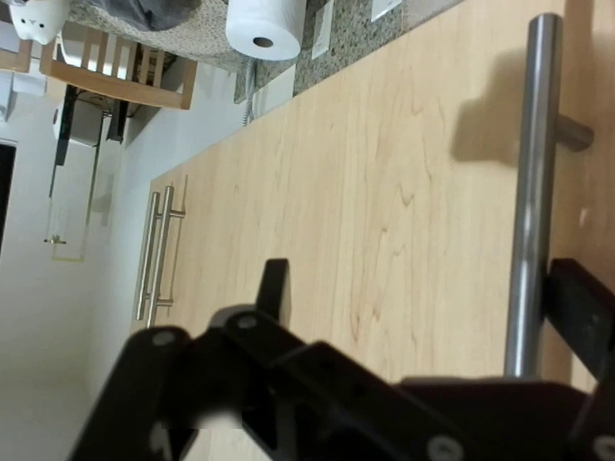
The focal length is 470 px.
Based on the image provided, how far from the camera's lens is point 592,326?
12.8 cm

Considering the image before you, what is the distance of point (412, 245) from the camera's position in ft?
0.825

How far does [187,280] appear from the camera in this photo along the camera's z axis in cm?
63.3

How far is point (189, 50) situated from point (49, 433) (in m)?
3.901

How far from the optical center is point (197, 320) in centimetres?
56.7

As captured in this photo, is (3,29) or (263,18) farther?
(3,29)

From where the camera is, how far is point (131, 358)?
0.332 ft

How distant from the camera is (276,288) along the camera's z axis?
0.133 metres

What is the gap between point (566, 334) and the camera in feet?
0.464

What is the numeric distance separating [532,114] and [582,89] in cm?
3.7

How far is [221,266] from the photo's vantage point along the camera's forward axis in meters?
0.524

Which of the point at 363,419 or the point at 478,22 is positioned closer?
the point at 363,419

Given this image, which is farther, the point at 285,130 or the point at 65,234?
the point at 65,234

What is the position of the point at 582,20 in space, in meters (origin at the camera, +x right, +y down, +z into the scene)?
(0.110, -0.084, 0.183)

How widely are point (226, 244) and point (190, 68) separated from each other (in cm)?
137.3

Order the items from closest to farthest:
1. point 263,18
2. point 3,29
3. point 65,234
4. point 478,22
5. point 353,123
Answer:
point 478,22 → point 353,123 → point 263,18 → point 3,29 → point 65,234

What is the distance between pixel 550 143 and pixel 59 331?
4658mm

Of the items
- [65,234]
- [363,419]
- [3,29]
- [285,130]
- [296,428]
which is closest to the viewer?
[363,419]

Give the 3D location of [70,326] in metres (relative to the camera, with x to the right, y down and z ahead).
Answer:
(-2.043, 0.833, 4.169)

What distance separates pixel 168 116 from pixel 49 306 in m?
2.448

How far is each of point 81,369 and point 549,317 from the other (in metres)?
4.667

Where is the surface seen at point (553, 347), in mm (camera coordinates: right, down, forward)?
(94, 45, 174)

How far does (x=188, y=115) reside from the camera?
7.230 ft
